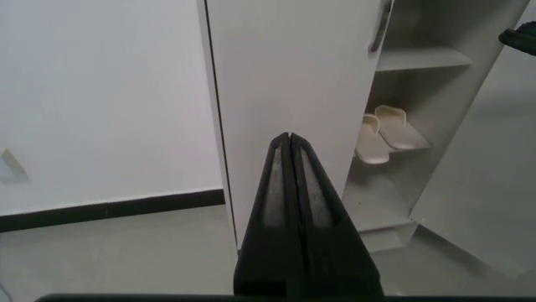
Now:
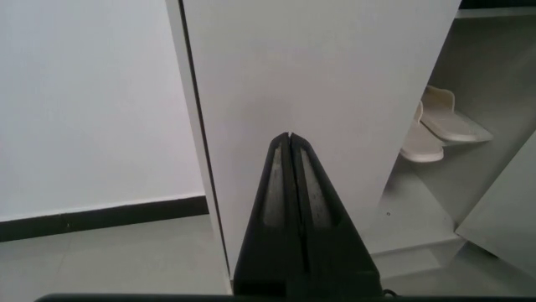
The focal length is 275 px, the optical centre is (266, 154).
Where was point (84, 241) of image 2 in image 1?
[120, 225]
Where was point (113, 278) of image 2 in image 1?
[146, 253]
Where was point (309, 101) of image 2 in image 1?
[292, 127]
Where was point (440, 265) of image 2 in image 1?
[402, 244]
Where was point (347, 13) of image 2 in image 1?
[312, 80]
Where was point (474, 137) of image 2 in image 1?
[414, 146]
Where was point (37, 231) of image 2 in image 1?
[84, 216]
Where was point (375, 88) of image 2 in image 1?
[333, 118]
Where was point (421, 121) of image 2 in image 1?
[379, 132]
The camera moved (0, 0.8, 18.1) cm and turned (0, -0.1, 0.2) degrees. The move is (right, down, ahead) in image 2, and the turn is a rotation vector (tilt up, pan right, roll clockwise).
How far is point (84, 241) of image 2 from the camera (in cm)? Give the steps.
In image 1: (120, 225)
Lens distortion: small
With the camera's turn undone = (120, 225) rotated by (0, 0.1, -0.2) degrees = (121, 225)
Disparity in x = 121 - 84 = 37 px
Pixels from centre = 121 - 266 = -145 px
Depth = (focal length * move right - pixels from centre * move ahead) / disparity = (275 * 0 - (-145) * 18.1) / 37 = (0 - (-2624.5)) / 37 = 2624.5 / 37 = 70.9 cm
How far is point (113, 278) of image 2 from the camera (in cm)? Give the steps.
In image 1: (146, 253)
Lens distortion: small
With the camera's turn undone = (146, 253) rotated by (0, 0.1, -0.2) degrees = (147, 253)
Disparity in x = 147 - 113 = 34 px
Pixels from centre = 147 - 266 = -119 px
Depth = (focal length * move right - pixels from centre * move ahead) / disparity = (275 * 0 - (-119) * 18.1) / 34 = (0 - (-2153.9)) / 34 = 2153.9 / 34 = 63.4 cm
